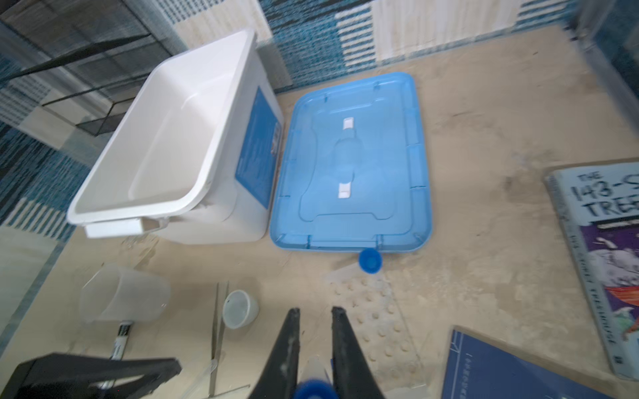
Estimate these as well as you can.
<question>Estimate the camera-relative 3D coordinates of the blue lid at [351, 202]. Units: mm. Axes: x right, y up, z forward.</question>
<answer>(56, -9, 356)</answer>
